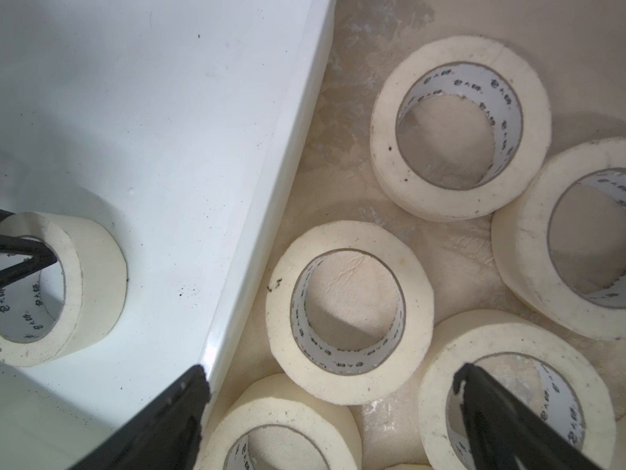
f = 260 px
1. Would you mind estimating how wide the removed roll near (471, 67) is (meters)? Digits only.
0.11
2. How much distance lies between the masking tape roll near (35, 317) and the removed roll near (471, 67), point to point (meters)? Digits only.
0.41
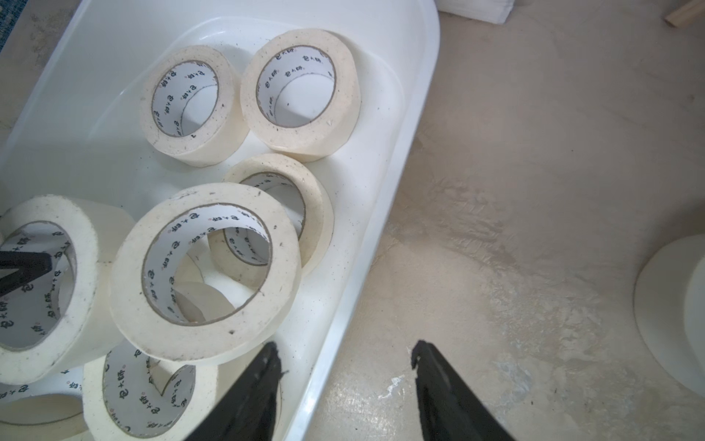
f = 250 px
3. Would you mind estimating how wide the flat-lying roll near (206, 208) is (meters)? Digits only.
0.12
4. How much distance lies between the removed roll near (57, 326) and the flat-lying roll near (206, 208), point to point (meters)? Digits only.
0.11
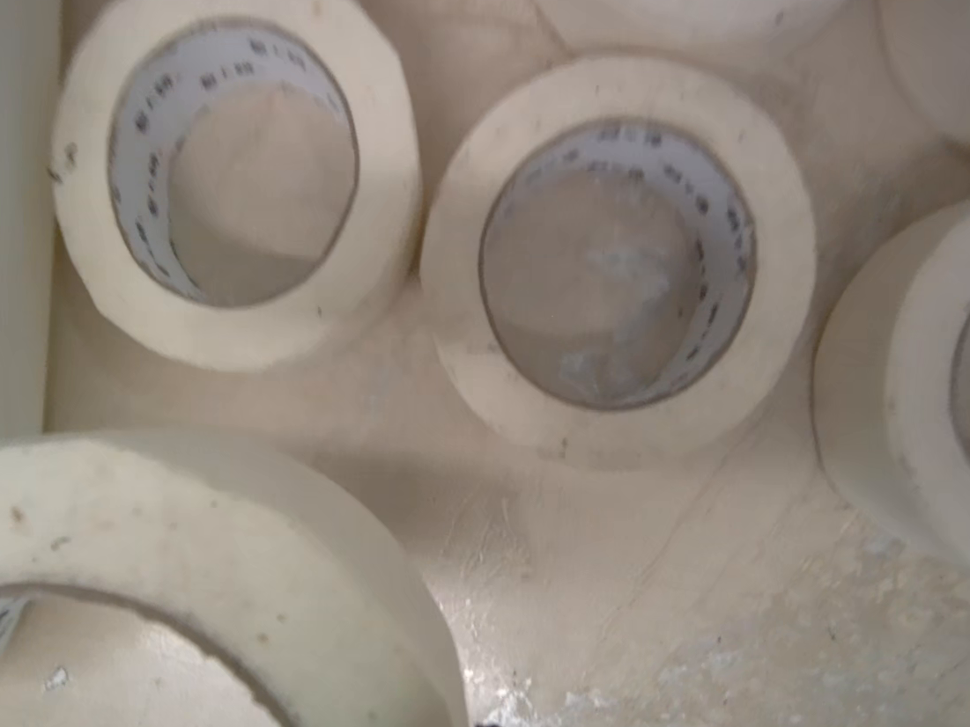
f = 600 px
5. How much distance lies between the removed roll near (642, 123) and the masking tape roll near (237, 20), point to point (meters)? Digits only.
0.13
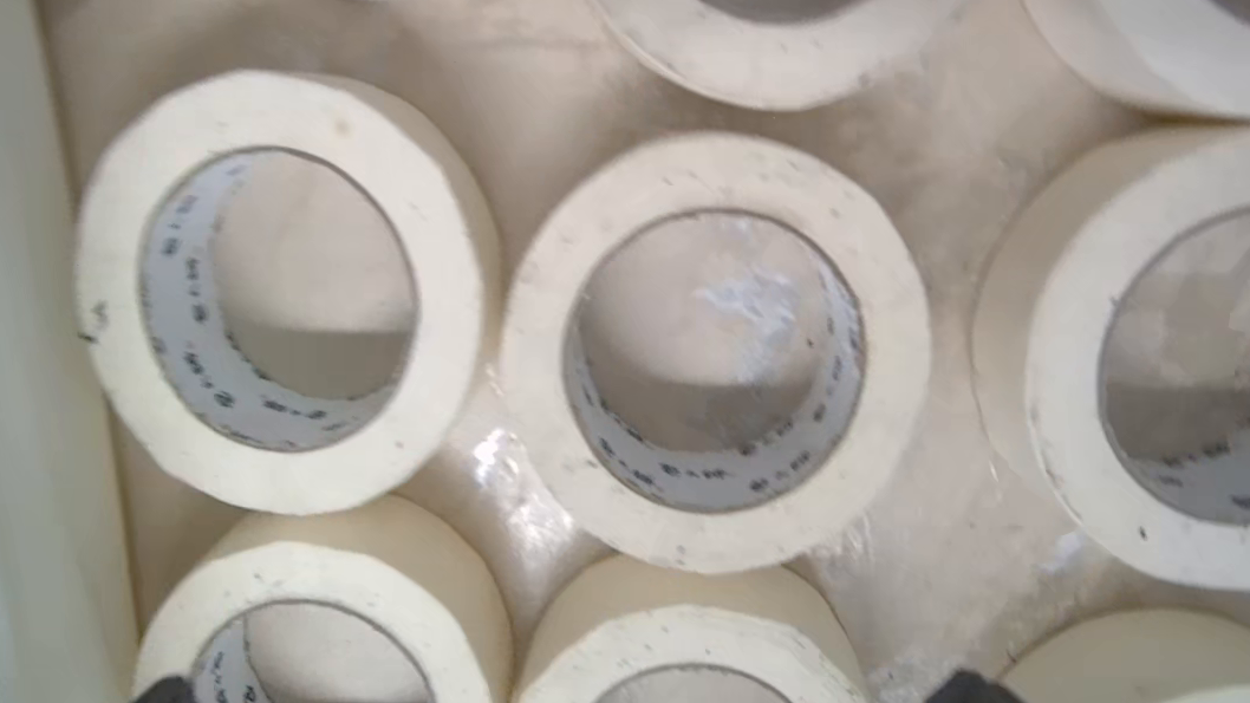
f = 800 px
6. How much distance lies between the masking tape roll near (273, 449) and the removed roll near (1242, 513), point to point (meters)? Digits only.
0.27
